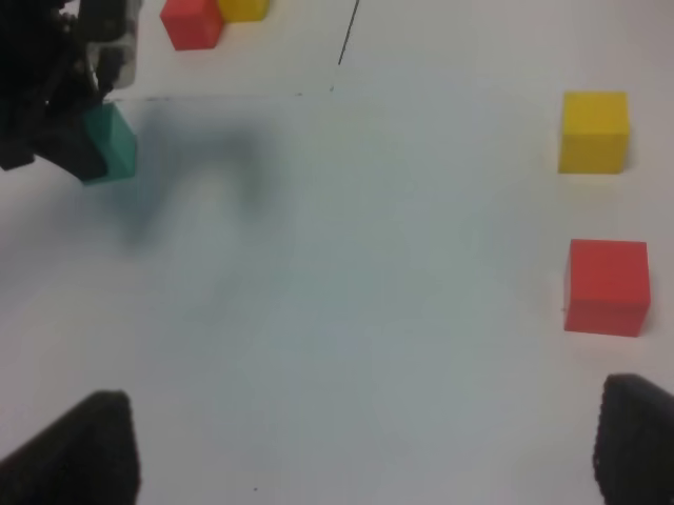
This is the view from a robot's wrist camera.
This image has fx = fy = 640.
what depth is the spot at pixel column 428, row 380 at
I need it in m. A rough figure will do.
Approximately 0.35 m
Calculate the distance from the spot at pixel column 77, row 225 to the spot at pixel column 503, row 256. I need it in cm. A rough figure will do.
Approximately 29 cm
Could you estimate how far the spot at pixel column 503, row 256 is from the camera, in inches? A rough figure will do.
Approximately 15 in
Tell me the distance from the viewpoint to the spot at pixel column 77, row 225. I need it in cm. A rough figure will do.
Approximately 45 cm
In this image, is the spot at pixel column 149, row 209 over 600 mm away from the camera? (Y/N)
N
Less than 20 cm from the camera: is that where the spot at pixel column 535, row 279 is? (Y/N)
N
